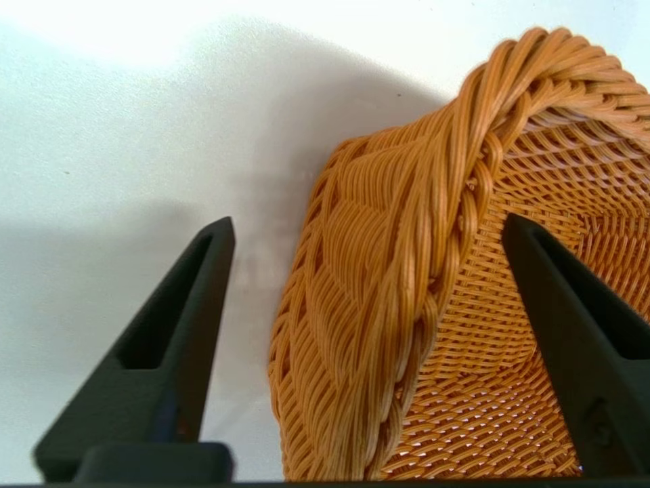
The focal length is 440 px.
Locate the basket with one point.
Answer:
(416, 224)
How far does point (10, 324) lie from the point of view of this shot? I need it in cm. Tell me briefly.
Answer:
About 12.5 cm from the camera.
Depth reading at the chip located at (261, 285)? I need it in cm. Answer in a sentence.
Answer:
I don't see the chip anywhere in the frame.
